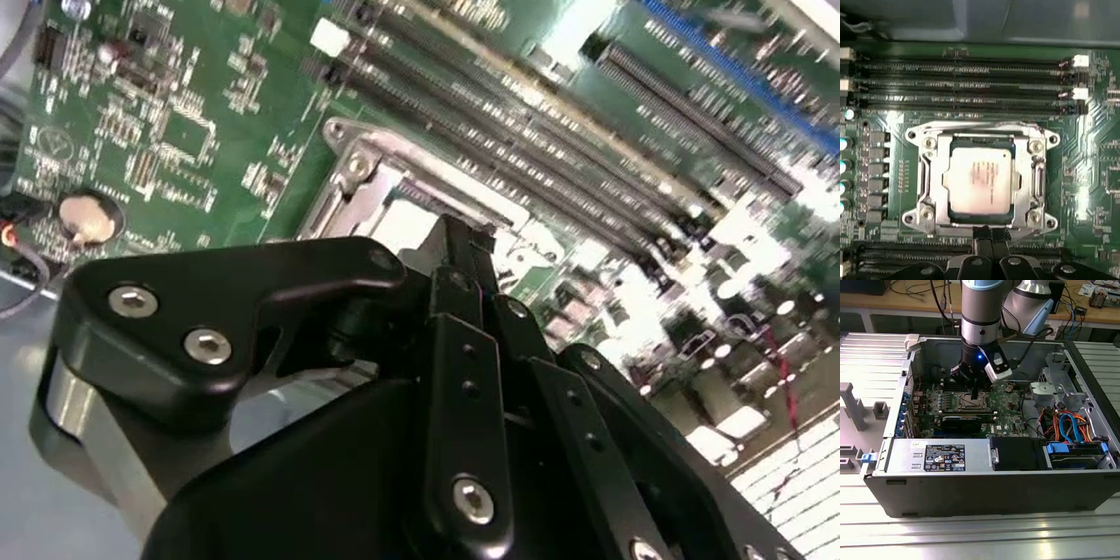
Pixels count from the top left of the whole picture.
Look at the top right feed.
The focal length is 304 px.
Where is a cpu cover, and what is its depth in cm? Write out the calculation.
Pixel: (1037, 178)
Edges: (917, 176), (1045, 178)
Size in pixels = sqrt((1045 - 917)**2 + (178 - 176)**2) = 128 px
Actual size ~ 8.3 cm
Distance from the camera = focal length * actual size / size in pixels = 304 * 8.3 / 128 = 19.7 cm
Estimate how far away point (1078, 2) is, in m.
0.143
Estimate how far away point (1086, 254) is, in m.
0.200
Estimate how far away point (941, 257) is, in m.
0.196
